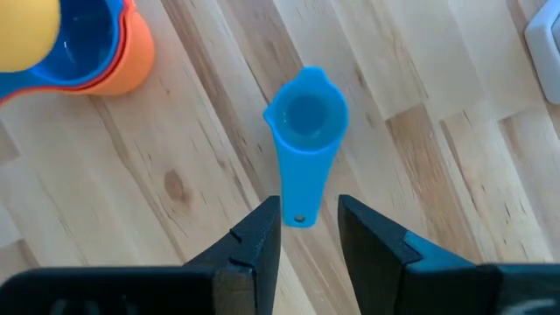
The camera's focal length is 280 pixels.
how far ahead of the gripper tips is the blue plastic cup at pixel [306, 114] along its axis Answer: 14.0 cm.
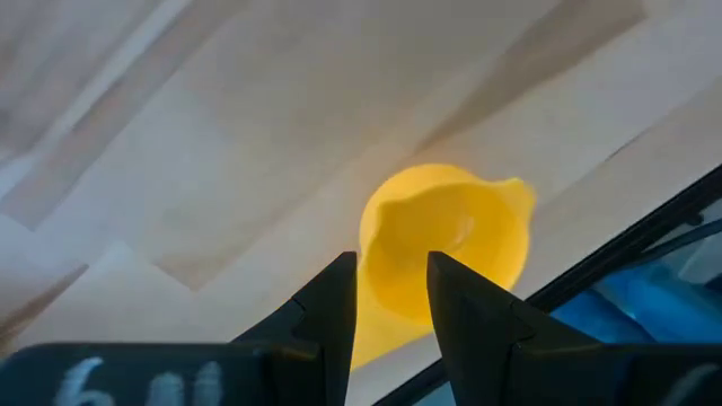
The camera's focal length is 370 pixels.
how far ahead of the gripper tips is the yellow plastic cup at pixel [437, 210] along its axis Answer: 5.9 cm.
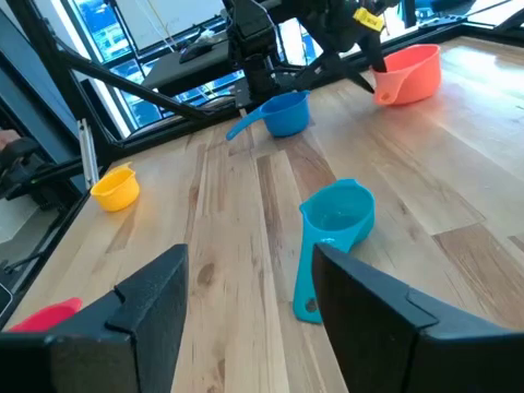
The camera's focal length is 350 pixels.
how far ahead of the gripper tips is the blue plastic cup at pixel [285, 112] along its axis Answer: 43.6 cm.
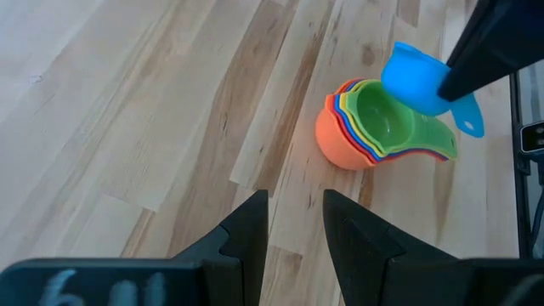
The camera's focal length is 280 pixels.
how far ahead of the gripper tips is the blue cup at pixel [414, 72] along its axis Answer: 9.5 cm.
